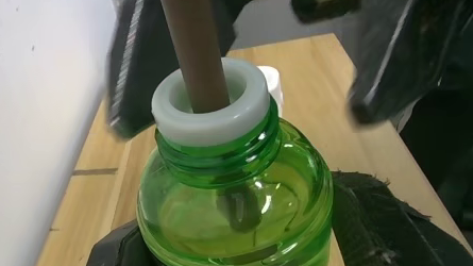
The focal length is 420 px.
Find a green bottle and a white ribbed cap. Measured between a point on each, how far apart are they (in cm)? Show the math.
Green bottle: at (235, 197), depth ≈ 7.7 cm
White ribbed cap: at (181, 126), depth ≈ 7.0 cm
Gap in the image plane ≈ 1.5 cm
Depth gap = 7.7 − 7.0 = 0.7 cm
Straight-line distance = √(gap in the image plane² + depth gap²) = √(1.5² + 0.7²) = 1.7 cm
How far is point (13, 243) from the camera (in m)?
0.328
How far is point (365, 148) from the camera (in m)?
0.362
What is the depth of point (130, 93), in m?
0.084
